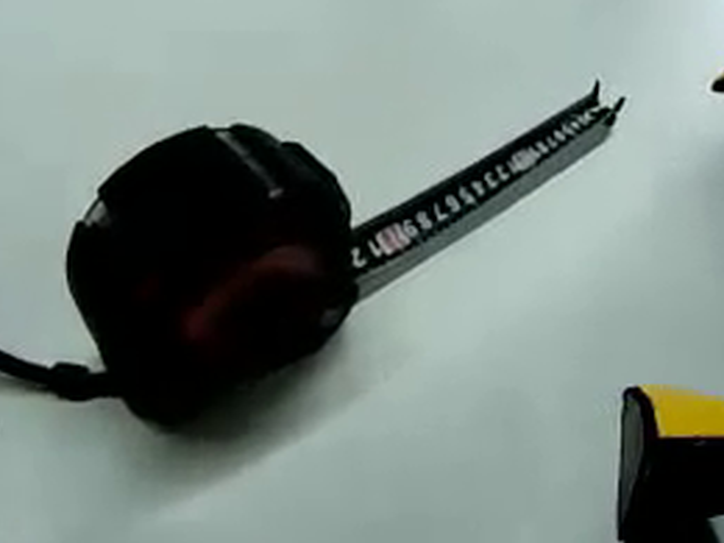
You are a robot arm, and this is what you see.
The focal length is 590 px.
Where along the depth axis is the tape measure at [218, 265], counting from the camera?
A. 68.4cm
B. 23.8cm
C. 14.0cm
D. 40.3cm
C. 14.0cm
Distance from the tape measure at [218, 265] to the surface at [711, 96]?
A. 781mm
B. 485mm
B. 485mm
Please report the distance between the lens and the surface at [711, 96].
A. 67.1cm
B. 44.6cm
B. 44.6cm
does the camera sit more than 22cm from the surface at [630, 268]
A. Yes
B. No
A. Yes
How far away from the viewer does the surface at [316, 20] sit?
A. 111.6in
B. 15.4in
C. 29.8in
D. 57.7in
B. 15.4in
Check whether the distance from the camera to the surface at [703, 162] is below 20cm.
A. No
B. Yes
A. No
